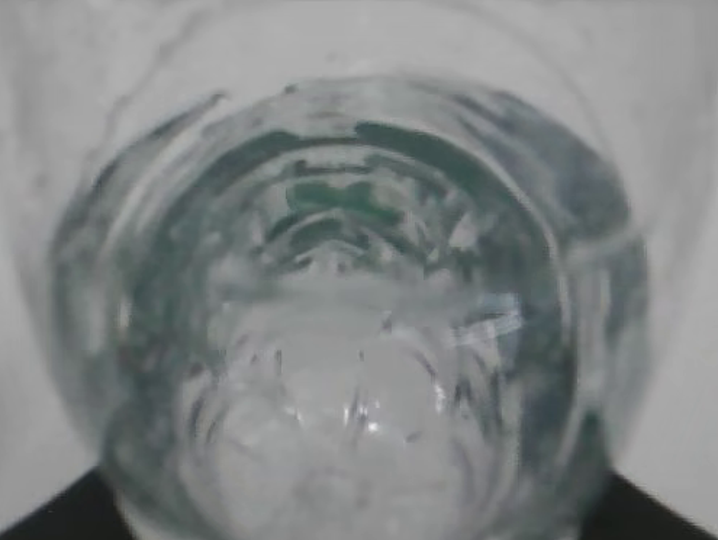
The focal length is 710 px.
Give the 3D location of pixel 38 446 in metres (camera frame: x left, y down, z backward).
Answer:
(0.112, 0.061, -0.252)

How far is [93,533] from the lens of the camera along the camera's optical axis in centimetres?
7.1

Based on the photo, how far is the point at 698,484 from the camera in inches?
8.97

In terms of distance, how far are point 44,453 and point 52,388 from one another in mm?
29

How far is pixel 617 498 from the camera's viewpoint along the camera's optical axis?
0.260 ft

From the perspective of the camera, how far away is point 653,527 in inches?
2.84

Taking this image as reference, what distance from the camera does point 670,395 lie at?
0.826ft

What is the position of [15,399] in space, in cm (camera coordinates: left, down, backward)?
(12.7, 4.8, -26.7)

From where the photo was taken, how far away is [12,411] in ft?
0.864

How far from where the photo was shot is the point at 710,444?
0.237 metres

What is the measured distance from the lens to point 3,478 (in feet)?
0.799

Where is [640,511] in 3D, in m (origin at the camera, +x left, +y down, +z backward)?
(-0.029, 0.025, -0.075)

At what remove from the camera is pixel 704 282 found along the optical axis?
28.9 centimetres
